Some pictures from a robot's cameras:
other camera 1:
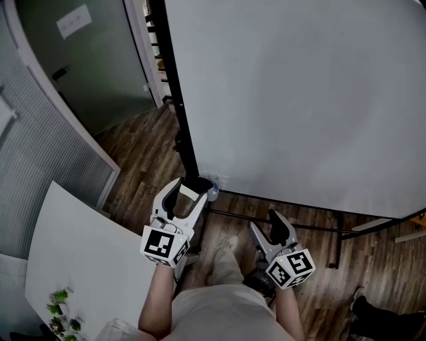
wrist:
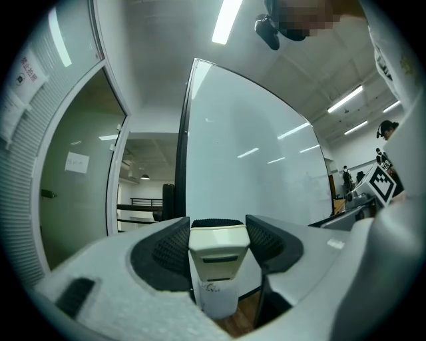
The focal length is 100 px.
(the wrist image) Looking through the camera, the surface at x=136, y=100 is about 1265 millimeters away.
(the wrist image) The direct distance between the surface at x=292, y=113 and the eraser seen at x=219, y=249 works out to 843 millimeters.
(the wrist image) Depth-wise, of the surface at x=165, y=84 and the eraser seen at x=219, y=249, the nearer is the eraser seen at x=219, y=249.
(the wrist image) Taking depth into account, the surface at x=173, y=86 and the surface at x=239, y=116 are 2363 millimeters apart.
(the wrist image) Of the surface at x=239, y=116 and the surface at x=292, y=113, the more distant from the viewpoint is the surface at x=292, y=113.
